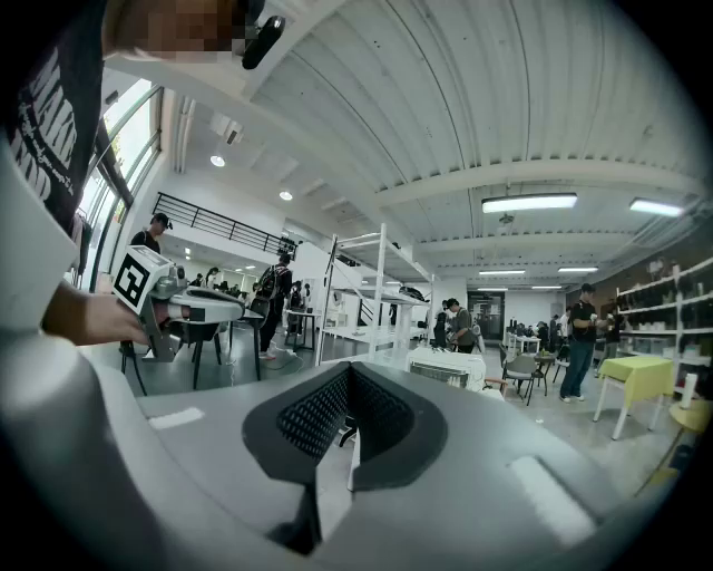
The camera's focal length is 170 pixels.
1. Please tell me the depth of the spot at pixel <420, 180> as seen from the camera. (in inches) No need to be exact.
It's 73 in away.
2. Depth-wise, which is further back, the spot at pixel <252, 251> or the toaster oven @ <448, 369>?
It would be the spot at pixel <252, 251>.
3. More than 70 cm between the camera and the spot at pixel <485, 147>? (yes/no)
yes
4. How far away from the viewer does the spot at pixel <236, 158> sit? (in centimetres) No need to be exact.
Around 384 cm.
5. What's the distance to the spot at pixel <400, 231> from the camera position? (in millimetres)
It's 2961 mm away.
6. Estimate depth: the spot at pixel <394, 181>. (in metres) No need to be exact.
Looks like 2.00 m.
